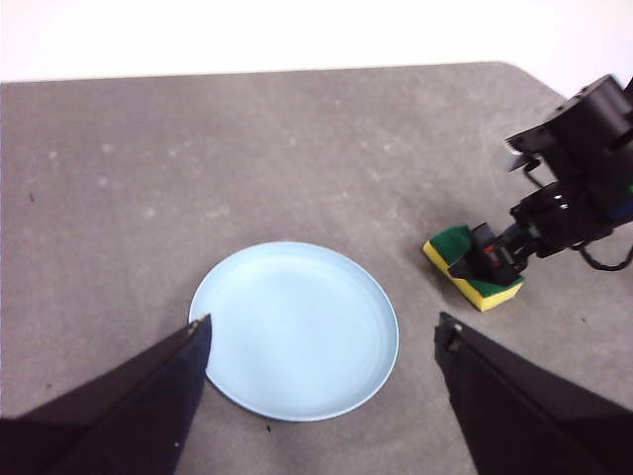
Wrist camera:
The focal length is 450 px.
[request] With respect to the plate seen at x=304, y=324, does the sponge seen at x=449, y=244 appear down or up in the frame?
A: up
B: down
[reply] A
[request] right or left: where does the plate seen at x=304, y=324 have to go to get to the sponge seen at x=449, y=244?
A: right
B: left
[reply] A
